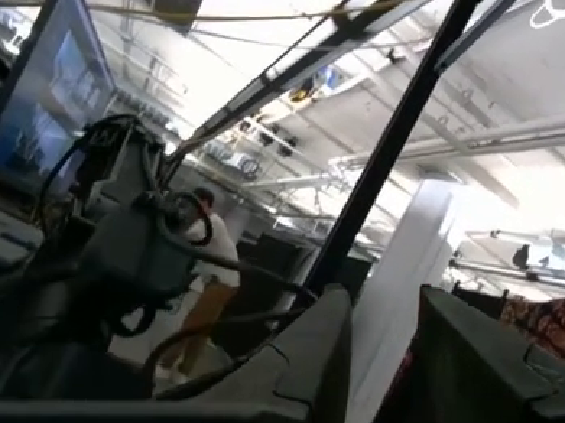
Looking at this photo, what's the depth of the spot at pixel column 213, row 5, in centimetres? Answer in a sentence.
The estimated depth of the spot at pixel column 213, row 5 from the camera is 355.2 cm.

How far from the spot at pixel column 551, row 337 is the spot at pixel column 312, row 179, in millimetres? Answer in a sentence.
The actual distance between the spot at pixel column 312, row 179 and the spot at pixel column 551, row 337 is close to 3372 mm.

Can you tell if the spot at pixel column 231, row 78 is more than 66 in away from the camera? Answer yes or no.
Yes

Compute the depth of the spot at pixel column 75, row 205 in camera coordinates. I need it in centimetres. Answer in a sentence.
The spot at pixel column 75, row 205 sits 37.2 cm from the camera.

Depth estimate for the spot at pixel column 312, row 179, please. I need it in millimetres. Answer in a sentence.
Along the camera's viewing axis, the spot at pixel column 312, row 179 is 5049 mm out.

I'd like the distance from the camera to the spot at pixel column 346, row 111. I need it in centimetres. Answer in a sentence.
Relative to the camera, the spot at pixel column 346, row 111 sits at a depth of 401.4 cm.

